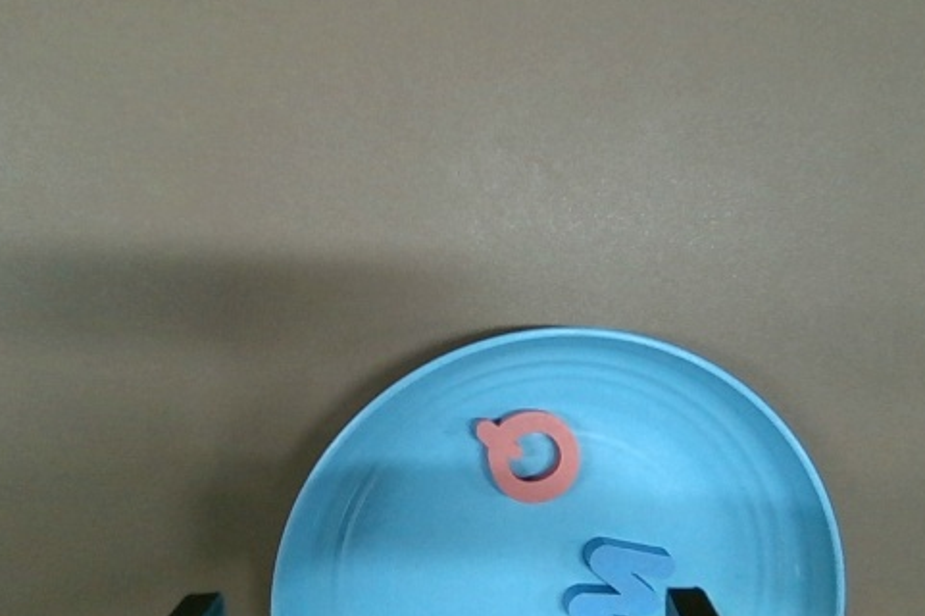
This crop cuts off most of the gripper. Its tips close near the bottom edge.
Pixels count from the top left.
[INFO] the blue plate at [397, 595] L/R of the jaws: Left
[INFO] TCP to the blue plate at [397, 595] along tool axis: 9.5 cm
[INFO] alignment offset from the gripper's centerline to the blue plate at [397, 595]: 2.3 cm left, 4.6 cm down
